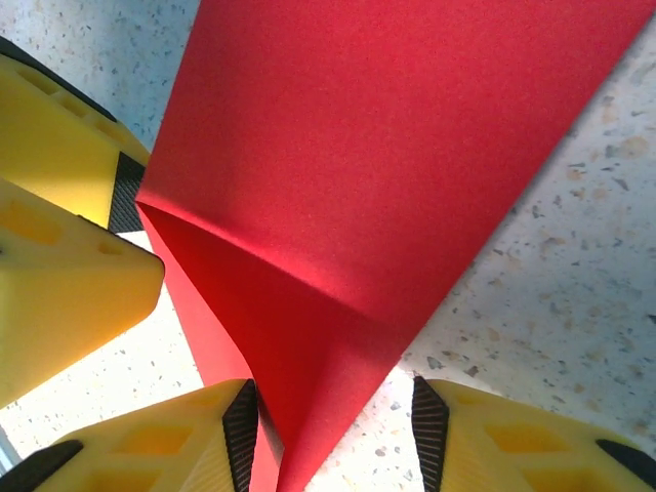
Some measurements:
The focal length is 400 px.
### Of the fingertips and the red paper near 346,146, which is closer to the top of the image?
The red paper near 346,146.

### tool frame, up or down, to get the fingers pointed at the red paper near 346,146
Up.

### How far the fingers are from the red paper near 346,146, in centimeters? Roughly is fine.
6 cm.

